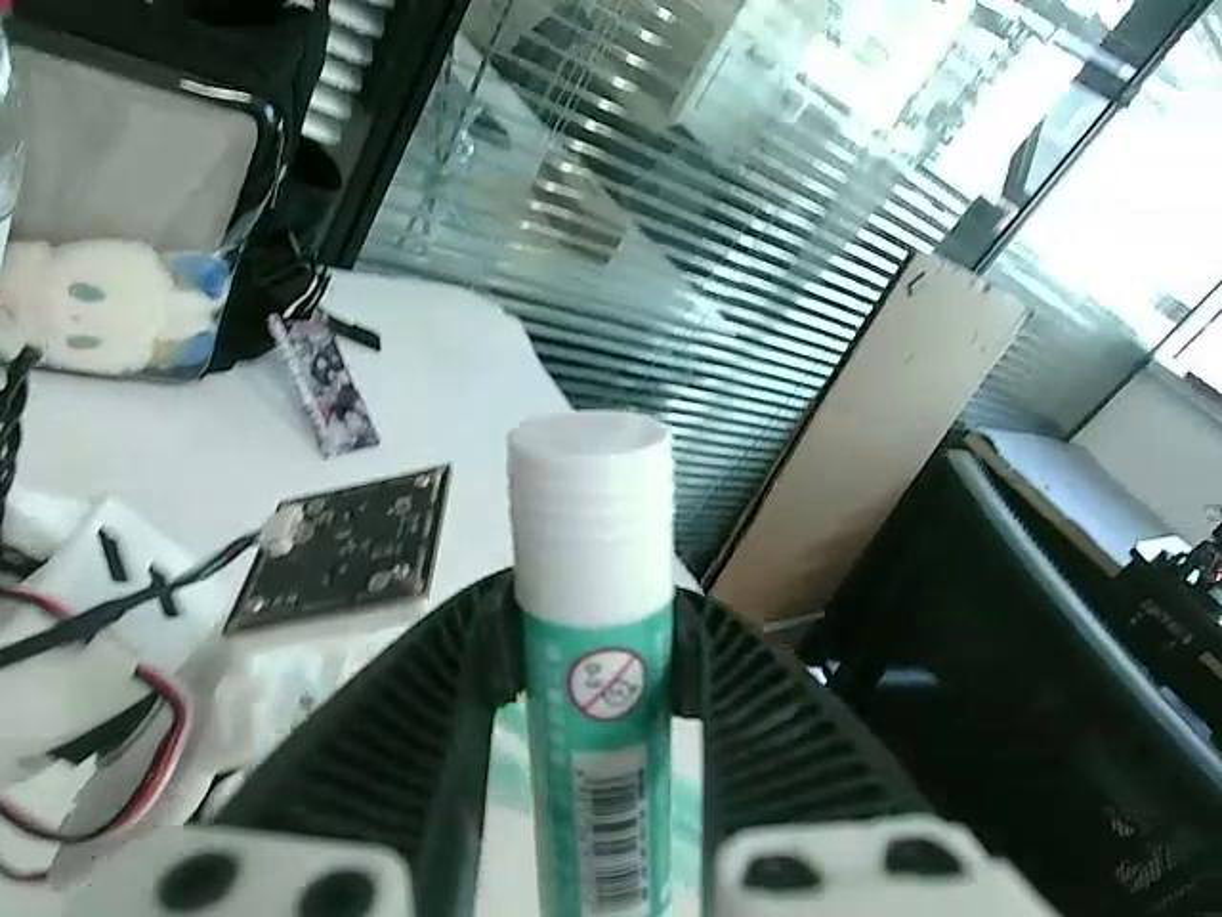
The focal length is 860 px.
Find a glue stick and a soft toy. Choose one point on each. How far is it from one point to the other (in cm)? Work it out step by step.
Glue stick: at (592, 472), depth ≈ 11.0 cm
Soft toy: at (100, 304), depth ≈ 49.5 cm
Offset across the image ≈ 31.1 cm
Depth offset = 49.5 - 11.0 = 38.5 cm
Distance = √(offset across the image² + depth offset²) = √(31.1² + 38.5²) = 49.5 cm
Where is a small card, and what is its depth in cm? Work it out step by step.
Location: (337, 411)
Edges: (296, 319), (353, 449)
Span in pixels = √((353 - 296)² + (449 - 319)²) = 142 px
Real span ≈ 10.1 cm
Depth = focal length · real span / span in pixels = 860 · 10.1 / 142 = 61.2 cm
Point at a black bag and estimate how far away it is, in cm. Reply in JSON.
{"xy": [249, 58], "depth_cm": 48.0}
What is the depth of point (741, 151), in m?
1.034
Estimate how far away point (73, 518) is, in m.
0.425
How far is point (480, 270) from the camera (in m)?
0.954
